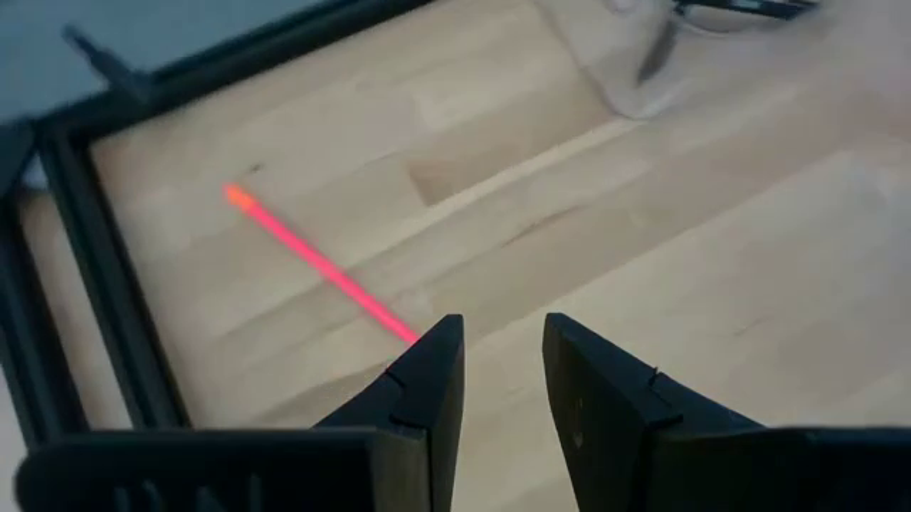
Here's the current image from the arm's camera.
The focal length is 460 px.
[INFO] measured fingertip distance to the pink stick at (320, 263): 22 cm
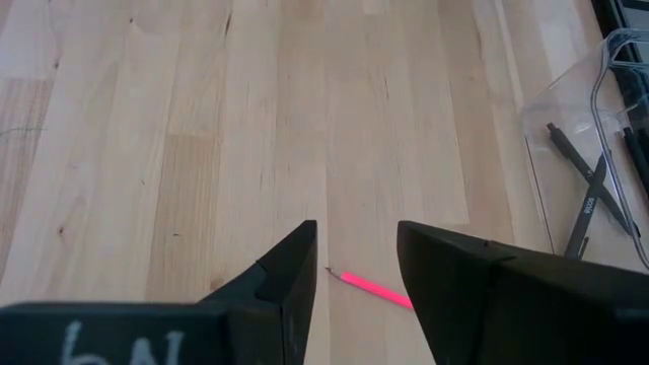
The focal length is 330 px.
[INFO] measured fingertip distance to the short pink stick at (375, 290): 19 cm
